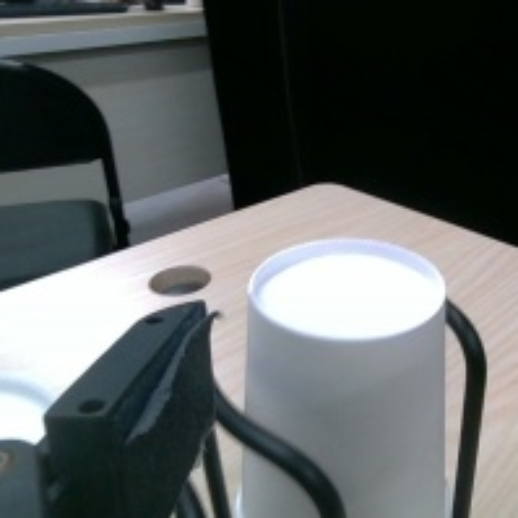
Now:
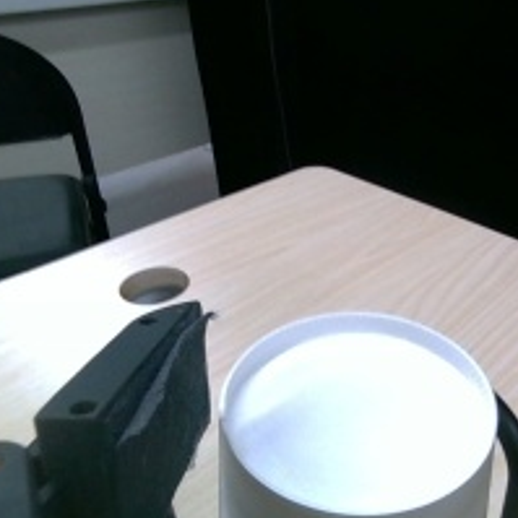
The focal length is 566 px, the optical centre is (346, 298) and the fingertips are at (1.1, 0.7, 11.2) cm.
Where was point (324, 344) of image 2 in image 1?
[324, 262]
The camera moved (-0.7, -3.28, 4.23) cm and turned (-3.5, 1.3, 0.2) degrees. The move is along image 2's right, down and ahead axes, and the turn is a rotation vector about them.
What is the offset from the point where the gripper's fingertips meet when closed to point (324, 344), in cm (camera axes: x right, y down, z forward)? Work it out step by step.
Same point in image 1: (324, 262)
Lens distortion: small
Without the rotation = (324, 262) rotated by (3.5, -1.3, -0.2) degrees = (311, 227)
Shift in y = 227 - 344 = -117 px
Pixels from centre = 227 - 298 = -71 px
Depth = (focal length * move down - pixels from centre * move ahead) / shift = (566 * (-3.28) - (-71) * 4.23) / (-117) = (-1856.48 - (-300.33)) / (-117) = -1556.15 / (-117) = 13.3 cm
Right of the camera = (x - centre x) * depth / focal length = (324 - 346) * 13.3 / 566 = -0.5 cm
Down from the camera = (y - centre y) * depth / focal length = (344 - 298) * 13.3 / 566 = 1.1 cm
Offset = (right, down, depth) - fingertips = (-0.5, 1.1, 13.3) - (1.1, 0.7, 11.2) = (-1.6, 0.4, 2.1) cm
If I closed now, would that point be between the fingertips? no
